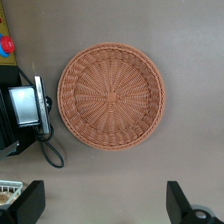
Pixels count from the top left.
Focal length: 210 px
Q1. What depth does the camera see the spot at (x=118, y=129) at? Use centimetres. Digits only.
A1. 62.0

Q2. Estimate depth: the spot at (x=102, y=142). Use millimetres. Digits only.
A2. 602

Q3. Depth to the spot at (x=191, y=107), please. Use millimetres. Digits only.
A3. 607

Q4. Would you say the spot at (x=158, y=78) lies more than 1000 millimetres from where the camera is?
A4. no

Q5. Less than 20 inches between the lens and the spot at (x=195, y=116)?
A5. no

